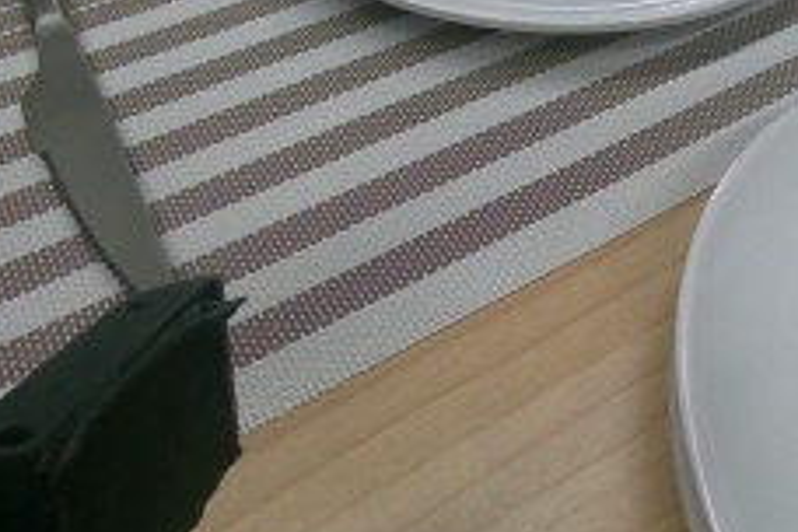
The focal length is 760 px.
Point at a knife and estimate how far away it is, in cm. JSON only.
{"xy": [64, 106], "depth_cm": 20.5}
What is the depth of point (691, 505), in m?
0.13
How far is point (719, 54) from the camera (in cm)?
22.8
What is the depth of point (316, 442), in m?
0.15
